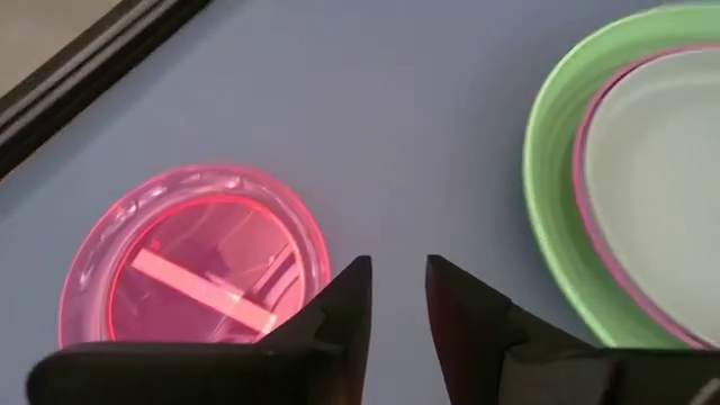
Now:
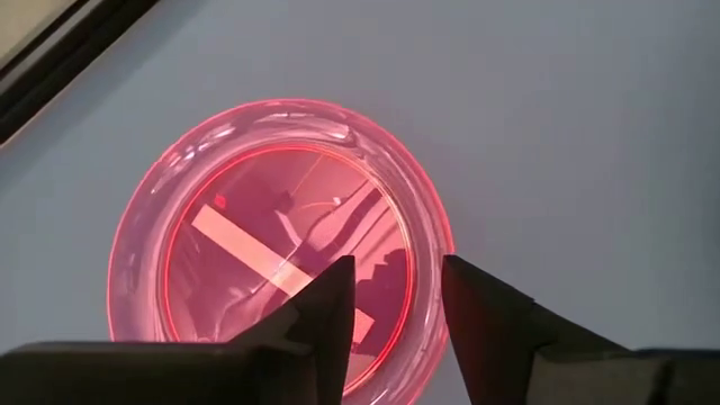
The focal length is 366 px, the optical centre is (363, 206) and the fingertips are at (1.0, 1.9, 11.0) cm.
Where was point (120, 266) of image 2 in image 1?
[73, 292]
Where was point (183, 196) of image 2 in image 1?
[126, 240]
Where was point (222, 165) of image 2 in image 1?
[157, 216]
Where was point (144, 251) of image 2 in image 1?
[93, 282]
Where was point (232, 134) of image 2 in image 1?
[164, 193]
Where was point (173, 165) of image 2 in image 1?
[119, 216]
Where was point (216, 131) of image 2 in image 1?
[152, 190]
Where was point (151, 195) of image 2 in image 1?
[100, 239]
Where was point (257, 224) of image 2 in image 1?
[191, 262]
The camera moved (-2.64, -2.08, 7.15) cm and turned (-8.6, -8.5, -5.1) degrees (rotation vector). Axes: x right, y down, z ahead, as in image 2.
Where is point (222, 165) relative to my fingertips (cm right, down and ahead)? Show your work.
Match in image 1: (157, 216)
Lens distortion: small
Corrected for the turn = (157, 216) rotated by (8.6, 8.5, 5.1) degrees = (224, 147)
Shift in y = 147 - 165 = -18 px
Pixels from centre = 147 - 206 = -59 px
Depth = (focal length × move down - pixels from centre × move ahead) / shift = (366 × (-2.08) - (-59) × 7.15) / (-18) = (-761.28 - (-421.85)) / (-18) = -339.43 / (-18) = 18.9 cm
Right of the camera = (x - centre x) × depth / focal length = (222 - 363) × 18.9 / 366 = -7.3 cm
Down from the camera = (y - centre y) × depth / focal length = (165 - 206) × 18.9 / 366 = -2.1 cm
Offset = (right, down, depth) - fingertips = (-7.3, -2.1, 18.9) - (1.0, 1.9, 11.0) = (-8.3, -4.0, 7.9) cm
Would closing now pinch that exact spot? no
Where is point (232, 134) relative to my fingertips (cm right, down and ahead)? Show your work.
Match in image 1: (164, 193)
Lens distortion: small
Corrected for the turn = (164, 193) rotated by (8.6, 8.5, 5.1) degrees = (231, 125)
Shift in y = 125 - 134 = -9 px, too small to triangulate
Depth by eye ≈ 18.1 cm
Right of the camera = (x - centre x) × depth / focal length = (232 - 363) × 18.1 / 366 = -6.5 cm
Down from the camera = (y - centre y) × depth / focal length = (134 - 206) × 18.1 / 366 = -3.6 cm
Offset = (right, down, depth) - fingertips = (-6.5, -3.6, 18.1) - (1.0, 1.9, 11.0) = (-7.5, -5.5, 7.1) cm
Would closing now pinch that exact spot? no
